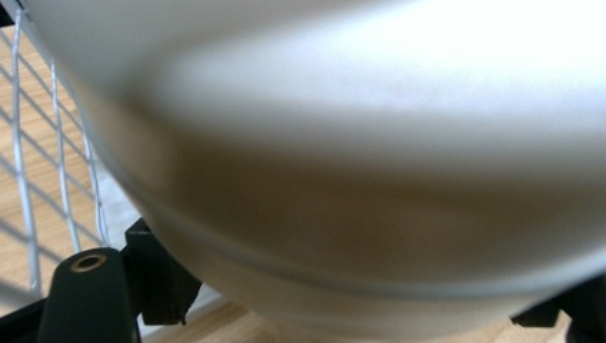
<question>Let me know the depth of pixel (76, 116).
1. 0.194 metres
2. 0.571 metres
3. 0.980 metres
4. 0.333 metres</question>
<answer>1</answer>
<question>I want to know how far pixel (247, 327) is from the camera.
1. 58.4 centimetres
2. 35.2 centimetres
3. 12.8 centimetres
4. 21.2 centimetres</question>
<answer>3</answer>
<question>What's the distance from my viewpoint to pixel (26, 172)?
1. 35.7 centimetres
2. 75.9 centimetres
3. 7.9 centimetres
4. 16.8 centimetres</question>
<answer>4</answer>
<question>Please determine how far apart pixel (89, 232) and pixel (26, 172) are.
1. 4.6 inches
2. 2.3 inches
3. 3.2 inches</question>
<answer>2</answer>
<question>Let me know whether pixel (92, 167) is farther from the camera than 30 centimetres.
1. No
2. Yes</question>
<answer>1</answer>
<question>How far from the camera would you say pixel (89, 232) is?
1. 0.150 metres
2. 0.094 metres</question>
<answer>1</answer>
